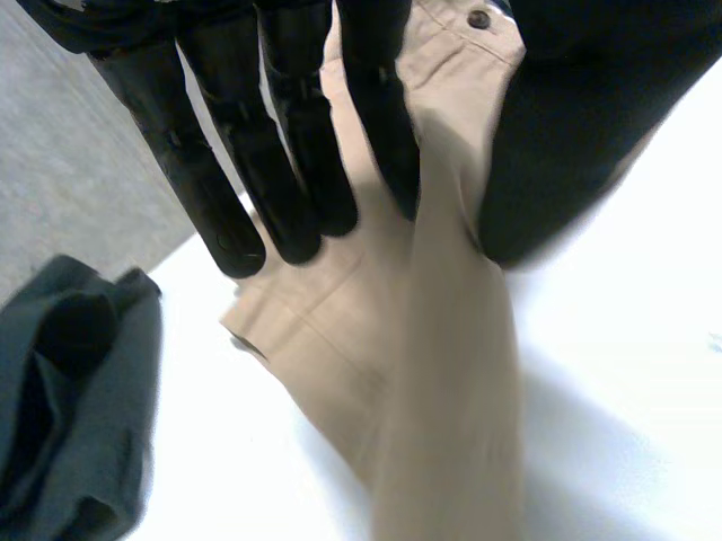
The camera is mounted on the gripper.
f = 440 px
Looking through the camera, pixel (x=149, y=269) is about 66cm away.
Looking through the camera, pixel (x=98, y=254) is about 62cm away.
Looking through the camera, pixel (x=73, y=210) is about 60cm away.
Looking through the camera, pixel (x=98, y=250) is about 62cm away.
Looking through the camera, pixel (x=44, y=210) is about 58cm away.
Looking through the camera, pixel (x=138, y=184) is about 64cm away.
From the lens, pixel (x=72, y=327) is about 32cm away.
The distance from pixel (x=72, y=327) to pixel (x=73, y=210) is 36cm.
